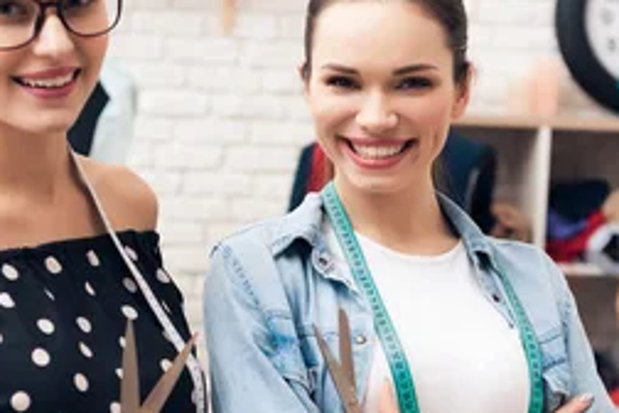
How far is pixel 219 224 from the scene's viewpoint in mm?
5301

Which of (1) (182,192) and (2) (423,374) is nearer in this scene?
(2) (423,374)

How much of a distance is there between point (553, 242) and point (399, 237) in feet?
11.0

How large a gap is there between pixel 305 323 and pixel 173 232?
3.48 meters

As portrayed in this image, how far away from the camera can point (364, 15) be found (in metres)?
1.82

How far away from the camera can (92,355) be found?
155cm

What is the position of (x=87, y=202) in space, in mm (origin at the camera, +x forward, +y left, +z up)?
(1715, 232, 4)

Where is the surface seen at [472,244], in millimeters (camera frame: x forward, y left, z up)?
(1952, -195, -45)

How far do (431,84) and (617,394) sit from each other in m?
3.47

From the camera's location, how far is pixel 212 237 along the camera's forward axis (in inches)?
209

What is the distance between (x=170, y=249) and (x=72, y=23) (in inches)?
147

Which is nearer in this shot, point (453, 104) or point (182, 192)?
point (453, 104)

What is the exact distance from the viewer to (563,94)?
548 cm

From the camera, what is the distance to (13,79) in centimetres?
156

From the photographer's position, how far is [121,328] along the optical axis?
5.28ft

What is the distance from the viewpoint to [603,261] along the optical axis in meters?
5.11

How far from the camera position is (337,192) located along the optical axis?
6.32 ft

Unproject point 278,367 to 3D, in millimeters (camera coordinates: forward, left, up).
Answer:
(1769, 33, -174)

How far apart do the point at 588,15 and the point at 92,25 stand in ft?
13.2

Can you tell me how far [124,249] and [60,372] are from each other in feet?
0.72
